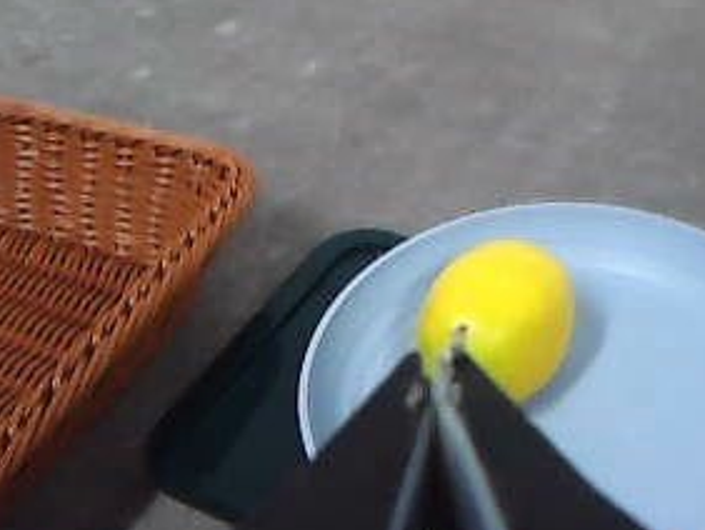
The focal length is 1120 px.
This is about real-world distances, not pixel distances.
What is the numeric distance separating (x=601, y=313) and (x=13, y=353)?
0.811 ft

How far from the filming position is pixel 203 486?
43.4 centimetres

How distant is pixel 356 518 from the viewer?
0.303 ft

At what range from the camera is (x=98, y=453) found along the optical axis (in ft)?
1.501

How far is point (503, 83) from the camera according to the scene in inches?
25.17

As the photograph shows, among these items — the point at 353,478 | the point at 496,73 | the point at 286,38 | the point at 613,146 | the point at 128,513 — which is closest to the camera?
the point at 353,478

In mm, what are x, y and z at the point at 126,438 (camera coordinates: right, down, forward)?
(-89, 68, 461)

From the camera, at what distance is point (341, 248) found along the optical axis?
0.526 m

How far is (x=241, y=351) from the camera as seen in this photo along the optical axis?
0.481 metres

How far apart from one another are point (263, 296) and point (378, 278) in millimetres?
68

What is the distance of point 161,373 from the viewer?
1.600 ft

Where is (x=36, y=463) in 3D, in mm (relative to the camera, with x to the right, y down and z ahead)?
(-109, 68, 409)

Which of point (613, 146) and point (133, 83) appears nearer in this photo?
point (613, 146)

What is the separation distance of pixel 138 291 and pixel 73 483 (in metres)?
0.078

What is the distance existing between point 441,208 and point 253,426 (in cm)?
15.9

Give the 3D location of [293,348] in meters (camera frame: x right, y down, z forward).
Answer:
(-0.025, 0.035, 0.483)

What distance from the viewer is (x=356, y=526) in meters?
0.091

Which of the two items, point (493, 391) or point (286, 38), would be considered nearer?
point (493, 391)

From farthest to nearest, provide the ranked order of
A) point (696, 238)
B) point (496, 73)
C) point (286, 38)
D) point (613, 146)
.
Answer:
point (286, 38), point (496, 73), point (613, 146), point (696, 238)

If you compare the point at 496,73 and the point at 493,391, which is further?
the point at 496,73

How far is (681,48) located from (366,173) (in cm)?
21.5

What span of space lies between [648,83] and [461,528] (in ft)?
1.821

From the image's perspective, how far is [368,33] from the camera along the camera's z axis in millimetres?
698
